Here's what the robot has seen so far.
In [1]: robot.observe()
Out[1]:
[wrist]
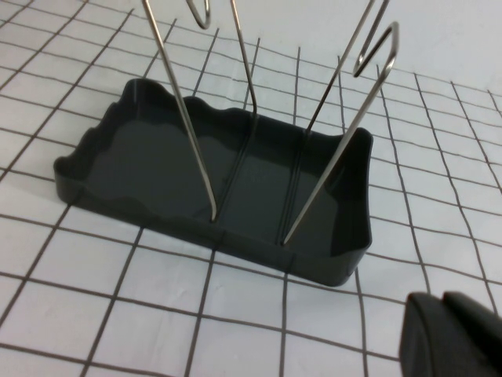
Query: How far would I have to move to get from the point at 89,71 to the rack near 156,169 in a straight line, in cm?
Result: 14.3 centimeters
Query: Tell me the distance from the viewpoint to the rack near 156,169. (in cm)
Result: 35.6 centimeters
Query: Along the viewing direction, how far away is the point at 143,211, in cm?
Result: 30.3 centimeters
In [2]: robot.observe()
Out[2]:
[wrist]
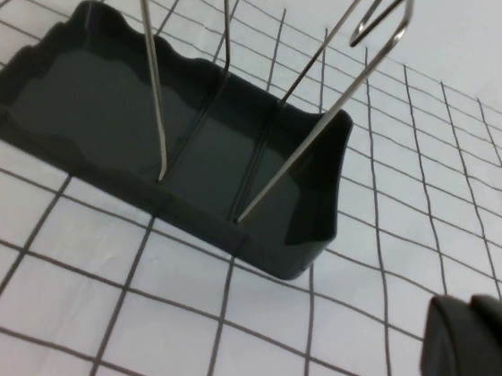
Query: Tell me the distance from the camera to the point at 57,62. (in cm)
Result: 35.3 centimeters
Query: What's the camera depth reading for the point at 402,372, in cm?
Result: 30.3 centimeters
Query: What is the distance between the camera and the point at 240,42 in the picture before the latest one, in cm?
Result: 52.9 centimeters
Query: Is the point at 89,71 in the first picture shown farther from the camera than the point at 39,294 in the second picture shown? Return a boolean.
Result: True
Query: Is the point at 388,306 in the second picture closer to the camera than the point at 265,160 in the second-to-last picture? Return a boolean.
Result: True
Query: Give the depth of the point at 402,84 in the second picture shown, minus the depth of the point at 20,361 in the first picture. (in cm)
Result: 32.5 centimeters
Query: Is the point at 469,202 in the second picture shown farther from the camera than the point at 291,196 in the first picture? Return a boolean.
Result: True
